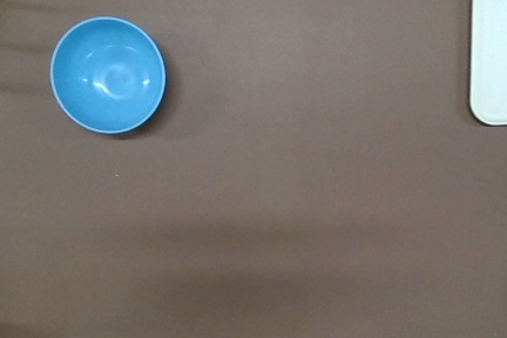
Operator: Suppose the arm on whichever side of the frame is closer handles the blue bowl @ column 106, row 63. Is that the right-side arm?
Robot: no
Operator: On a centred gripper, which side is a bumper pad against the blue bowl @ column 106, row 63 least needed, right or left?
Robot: right
